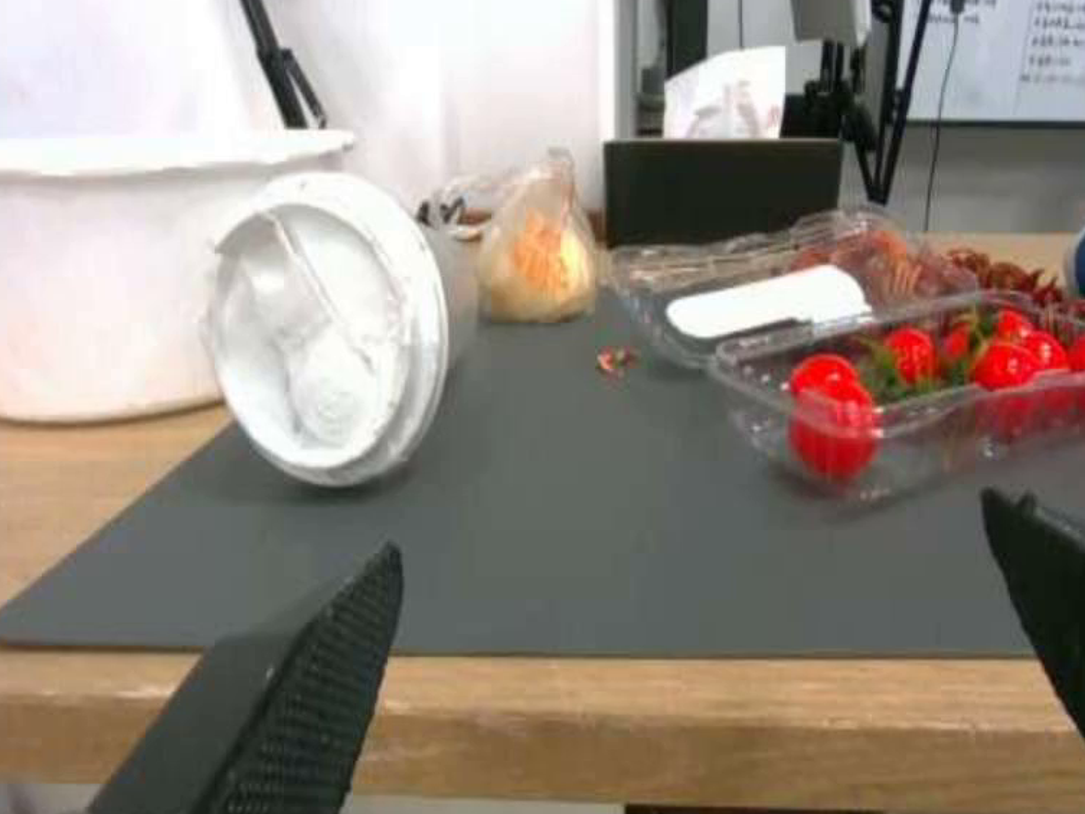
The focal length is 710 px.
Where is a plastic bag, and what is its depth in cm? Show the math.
Position in the image: (536, 261)
Edges: (481, 236), (592, 236)
Apparent span = 592 − 481 = 111 px
True span ≈ 7.5 cm
Depth = focal length × true span ÷ apparent span = 710 × 7.5 ÷ 111 = 48.0 cm
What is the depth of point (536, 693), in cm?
18.7
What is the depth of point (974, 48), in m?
2.335
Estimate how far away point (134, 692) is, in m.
0.191
